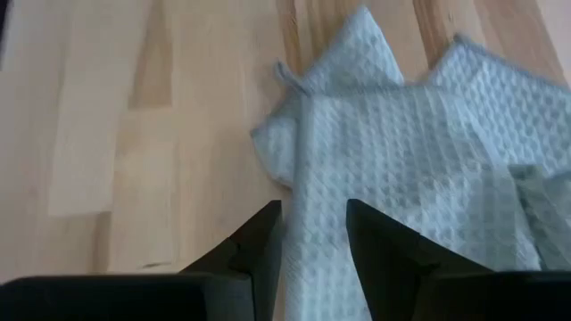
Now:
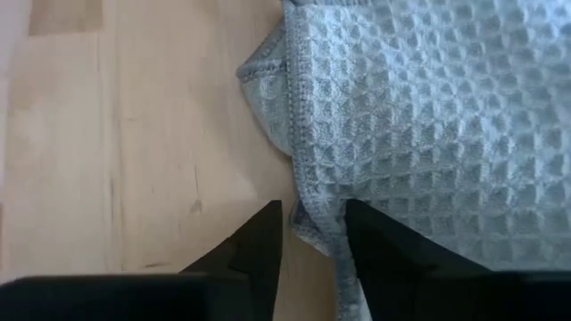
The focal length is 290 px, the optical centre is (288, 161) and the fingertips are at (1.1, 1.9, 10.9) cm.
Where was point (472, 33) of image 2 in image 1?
[416, 118]
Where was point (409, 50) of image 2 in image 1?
[376, 126]
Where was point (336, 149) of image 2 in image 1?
[325, 190]
